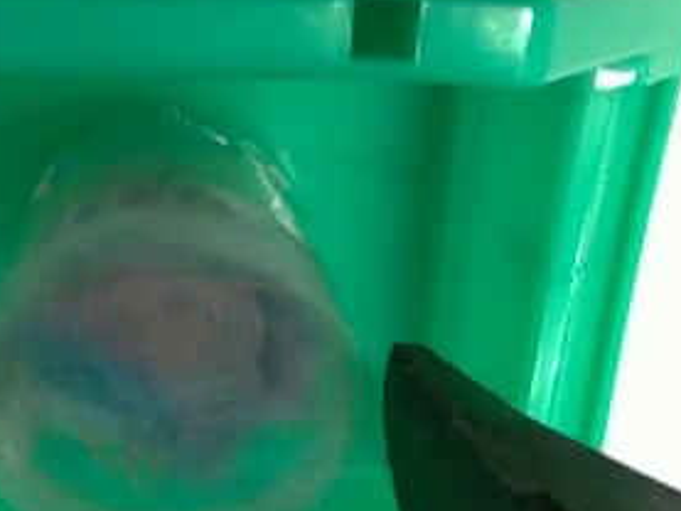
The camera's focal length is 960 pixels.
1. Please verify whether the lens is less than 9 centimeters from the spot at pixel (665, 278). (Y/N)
N.
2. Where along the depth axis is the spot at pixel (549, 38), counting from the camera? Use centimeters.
10.5 centimeters.
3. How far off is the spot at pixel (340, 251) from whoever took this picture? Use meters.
0.188 meters.
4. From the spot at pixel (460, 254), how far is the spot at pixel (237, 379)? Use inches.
2.3 inches.
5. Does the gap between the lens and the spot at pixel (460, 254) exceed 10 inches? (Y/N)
N.
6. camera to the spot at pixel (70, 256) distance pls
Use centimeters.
12.9 centimeters.
